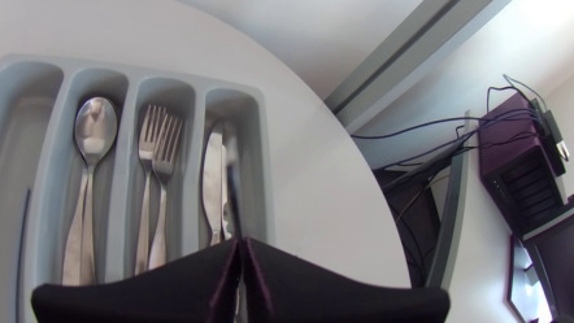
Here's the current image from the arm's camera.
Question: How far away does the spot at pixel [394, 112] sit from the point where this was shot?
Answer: about 906 millimetres

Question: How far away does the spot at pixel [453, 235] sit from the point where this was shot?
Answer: about 521 millimetres

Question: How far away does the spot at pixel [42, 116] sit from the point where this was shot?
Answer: about 223 millimetres

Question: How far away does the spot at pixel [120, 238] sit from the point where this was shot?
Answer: about 208 millimetres

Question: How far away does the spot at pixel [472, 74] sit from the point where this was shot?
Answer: about 735 millimetres

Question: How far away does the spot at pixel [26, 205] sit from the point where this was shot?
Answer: about 187 millimetres

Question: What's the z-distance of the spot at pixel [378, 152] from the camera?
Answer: about 1090 millimetres

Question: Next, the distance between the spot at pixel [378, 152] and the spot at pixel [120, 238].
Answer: about 1012 millimetres

